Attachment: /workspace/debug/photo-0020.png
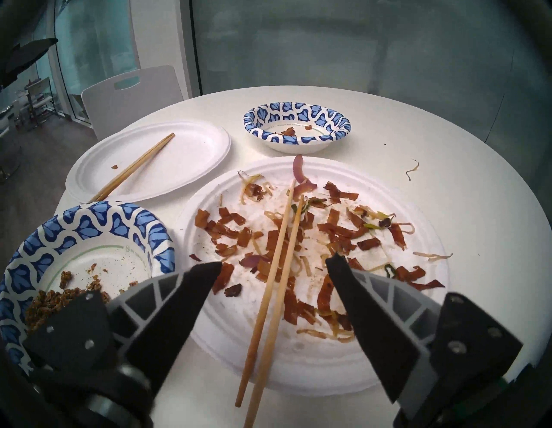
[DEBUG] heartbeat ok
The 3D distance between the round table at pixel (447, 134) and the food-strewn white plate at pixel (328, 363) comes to 57 cm.
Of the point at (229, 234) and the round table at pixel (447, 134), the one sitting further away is the round table at pixel (447, 134).
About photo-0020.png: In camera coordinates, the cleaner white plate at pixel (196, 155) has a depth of 33 cm.
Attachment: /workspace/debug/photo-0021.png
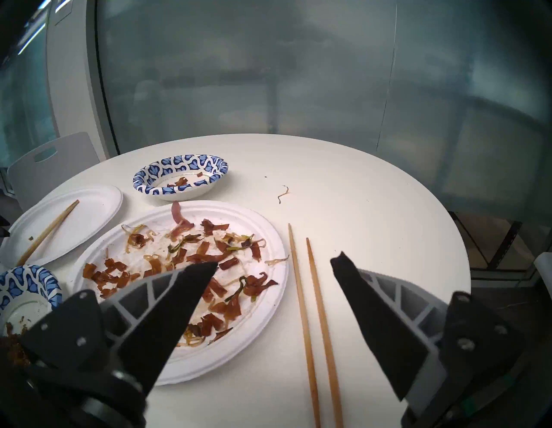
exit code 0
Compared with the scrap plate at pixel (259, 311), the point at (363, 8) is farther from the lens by 39 cm.
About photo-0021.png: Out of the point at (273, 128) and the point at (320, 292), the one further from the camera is the point at (273, 128).
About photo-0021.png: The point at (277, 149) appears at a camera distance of 64 cm.
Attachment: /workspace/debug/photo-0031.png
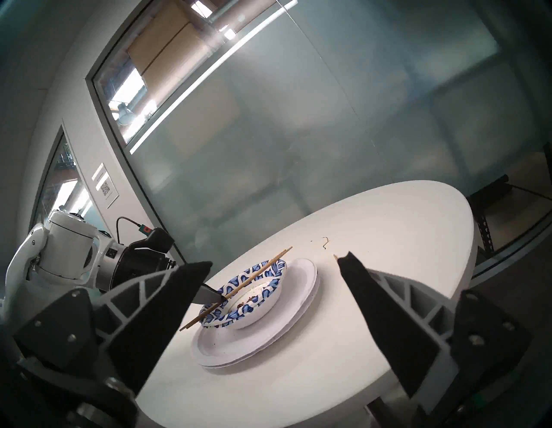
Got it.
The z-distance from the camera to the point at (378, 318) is 7 cm.
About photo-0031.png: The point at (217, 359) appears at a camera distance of 26 cm.
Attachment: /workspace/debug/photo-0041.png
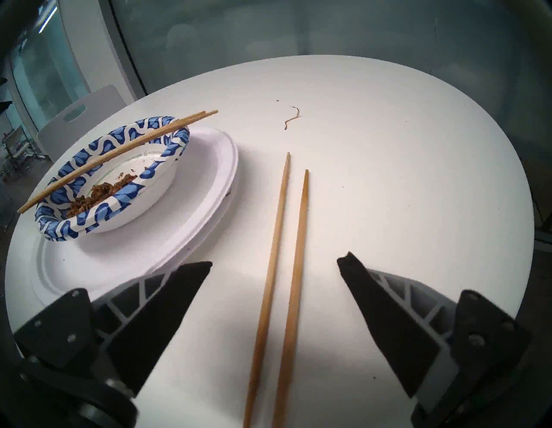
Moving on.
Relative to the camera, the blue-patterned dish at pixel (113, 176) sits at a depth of 24 cm.
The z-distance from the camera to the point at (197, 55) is 85 cm.
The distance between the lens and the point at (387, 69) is 42 cm.
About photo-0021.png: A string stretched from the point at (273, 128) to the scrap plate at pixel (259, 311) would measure 84 cm.
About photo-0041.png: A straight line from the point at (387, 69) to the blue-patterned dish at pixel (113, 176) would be 56 cm long.
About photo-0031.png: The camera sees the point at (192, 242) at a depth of 137 cm.
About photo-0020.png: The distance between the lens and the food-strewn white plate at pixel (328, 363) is 12 cm.
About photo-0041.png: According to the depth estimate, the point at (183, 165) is 24 cm from the camera.
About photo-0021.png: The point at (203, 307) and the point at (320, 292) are 12 cm apart.
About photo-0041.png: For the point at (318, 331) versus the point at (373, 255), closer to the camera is the point at (318, 331).
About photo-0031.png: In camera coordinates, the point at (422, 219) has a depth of 35 cm.
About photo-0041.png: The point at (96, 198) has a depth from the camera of 20 cm.
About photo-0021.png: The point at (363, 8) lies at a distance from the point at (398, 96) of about 33 cm.
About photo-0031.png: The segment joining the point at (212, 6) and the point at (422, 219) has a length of 149 cm.
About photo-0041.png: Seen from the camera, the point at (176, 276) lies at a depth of 8 cm.
